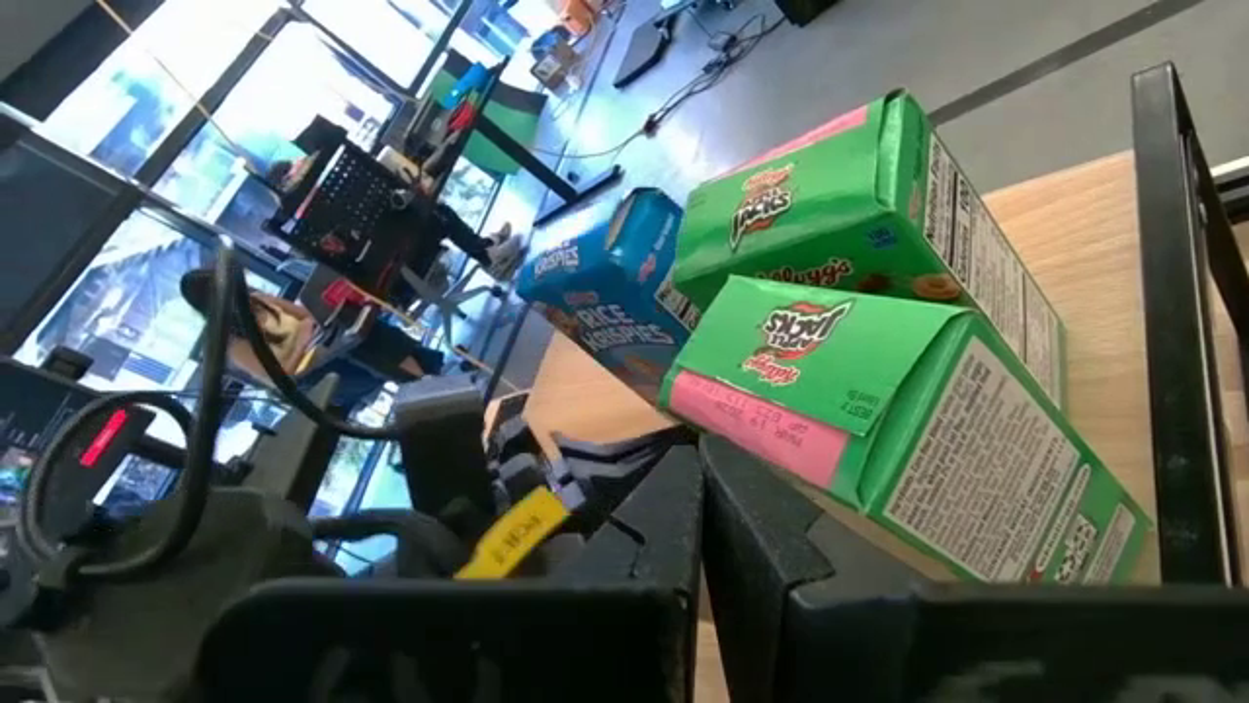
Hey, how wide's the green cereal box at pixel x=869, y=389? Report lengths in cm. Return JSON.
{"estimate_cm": 4.2}
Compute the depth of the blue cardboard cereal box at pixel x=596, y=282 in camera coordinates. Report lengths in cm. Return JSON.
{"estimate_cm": 22.2}
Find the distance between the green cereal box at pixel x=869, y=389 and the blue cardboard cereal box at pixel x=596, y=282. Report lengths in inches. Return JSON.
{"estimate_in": 4.9}
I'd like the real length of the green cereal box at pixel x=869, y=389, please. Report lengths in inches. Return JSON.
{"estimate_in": 5.1}
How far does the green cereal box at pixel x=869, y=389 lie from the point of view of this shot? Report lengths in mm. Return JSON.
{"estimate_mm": 116}
